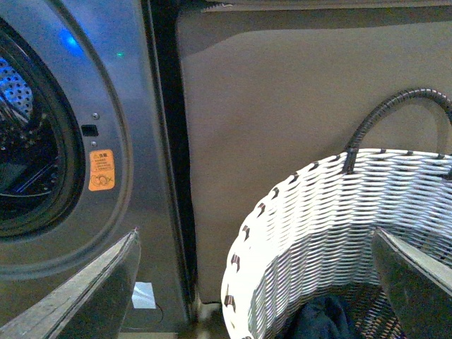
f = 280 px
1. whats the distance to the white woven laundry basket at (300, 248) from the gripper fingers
310 mm
